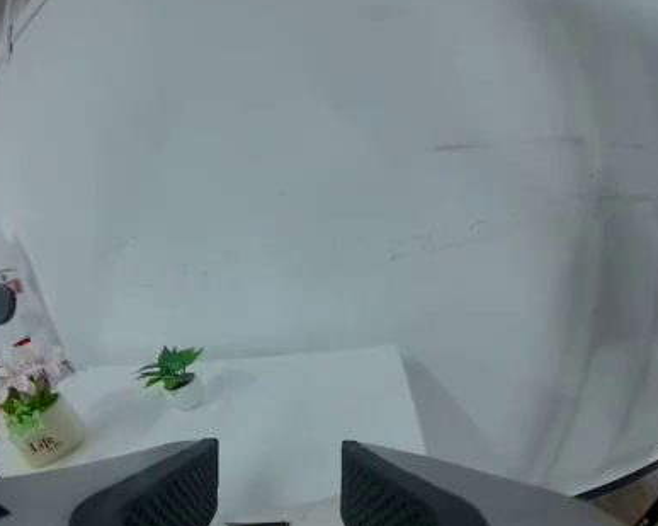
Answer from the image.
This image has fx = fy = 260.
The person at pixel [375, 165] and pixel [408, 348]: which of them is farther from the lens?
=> no person in this image
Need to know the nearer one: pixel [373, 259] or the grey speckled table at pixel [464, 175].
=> not in the image
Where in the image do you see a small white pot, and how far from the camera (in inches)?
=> [181, 394], 11.6 in
